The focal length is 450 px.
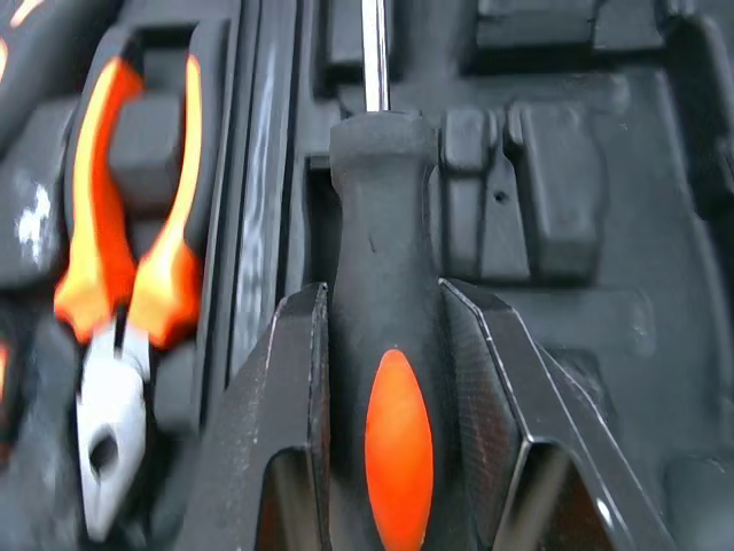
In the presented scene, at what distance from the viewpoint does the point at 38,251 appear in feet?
0.461

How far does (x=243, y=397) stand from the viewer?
0.208ft

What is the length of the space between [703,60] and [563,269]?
74mm

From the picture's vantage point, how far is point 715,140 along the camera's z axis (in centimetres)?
12.3

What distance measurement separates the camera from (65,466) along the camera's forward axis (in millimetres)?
129

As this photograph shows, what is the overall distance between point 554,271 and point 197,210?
0.103 metres

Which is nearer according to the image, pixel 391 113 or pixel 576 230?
pixel 391 113

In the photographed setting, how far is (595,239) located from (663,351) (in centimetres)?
3.5

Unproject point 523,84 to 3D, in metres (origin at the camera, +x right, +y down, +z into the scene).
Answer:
(0.047, -0.057, 0.136)

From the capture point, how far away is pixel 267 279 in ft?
0.402

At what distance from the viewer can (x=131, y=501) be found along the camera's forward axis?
12.7cm

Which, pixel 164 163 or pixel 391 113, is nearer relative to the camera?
pixel 391 113

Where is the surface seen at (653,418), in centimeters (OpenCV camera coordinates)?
(7.4, 3.8, 11.6)

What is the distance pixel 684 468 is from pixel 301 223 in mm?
119

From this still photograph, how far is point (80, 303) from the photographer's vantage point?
0.435 ft

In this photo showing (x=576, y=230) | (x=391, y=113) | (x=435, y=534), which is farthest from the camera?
(x=576, y=230)

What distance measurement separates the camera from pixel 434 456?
0.071 metres
